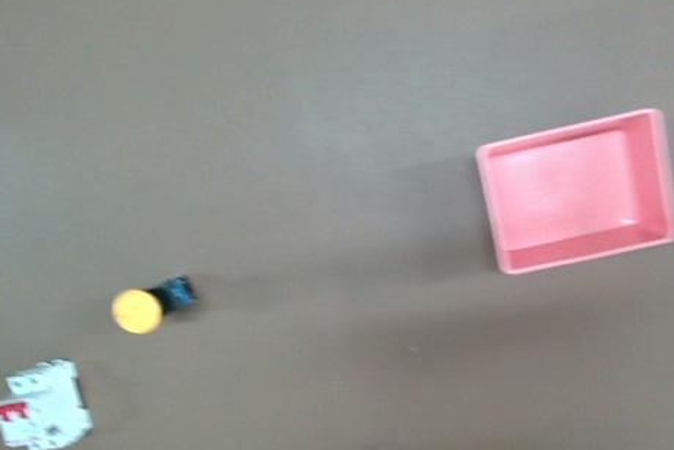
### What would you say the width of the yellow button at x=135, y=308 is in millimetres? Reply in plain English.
44 mm wide.

